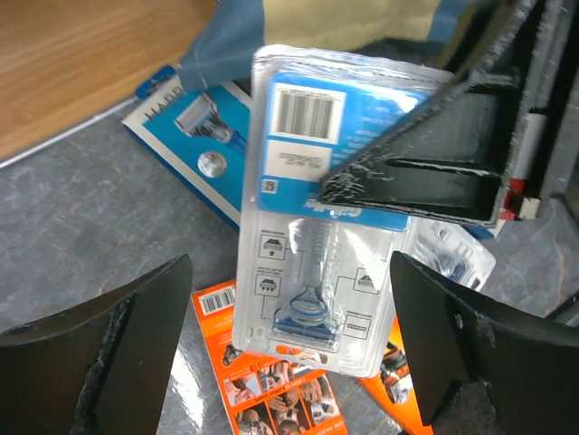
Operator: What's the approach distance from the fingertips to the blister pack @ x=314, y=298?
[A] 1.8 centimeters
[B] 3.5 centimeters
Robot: [A]
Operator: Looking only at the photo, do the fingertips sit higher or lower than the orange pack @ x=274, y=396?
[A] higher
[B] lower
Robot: [A]
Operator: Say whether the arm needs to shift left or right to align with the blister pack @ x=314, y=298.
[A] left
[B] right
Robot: [B]
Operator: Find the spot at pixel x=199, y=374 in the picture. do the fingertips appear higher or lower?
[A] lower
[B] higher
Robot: [B]
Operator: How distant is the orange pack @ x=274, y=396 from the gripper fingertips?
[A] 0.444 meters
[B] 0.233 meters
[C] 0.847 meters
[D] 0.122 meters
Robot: [B]
